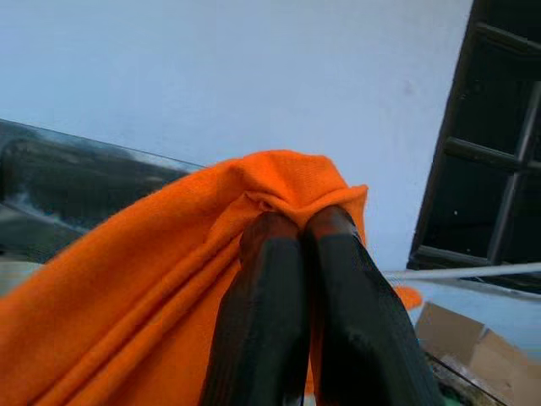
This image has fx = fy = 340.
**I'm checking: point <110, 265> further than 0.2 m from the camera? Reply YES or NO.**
NO

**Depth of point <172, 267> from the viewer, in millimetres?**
Approximately 94 mm.

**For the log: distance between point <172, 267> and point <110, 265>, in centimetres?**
1.6 cm

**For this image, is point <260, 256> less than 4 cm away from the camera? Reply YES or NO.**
NO

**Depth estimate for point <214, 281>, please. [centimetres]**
Estimated at 9.2 cm.

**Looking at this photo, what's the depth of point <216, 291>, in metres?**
Roughly 0.092 m.

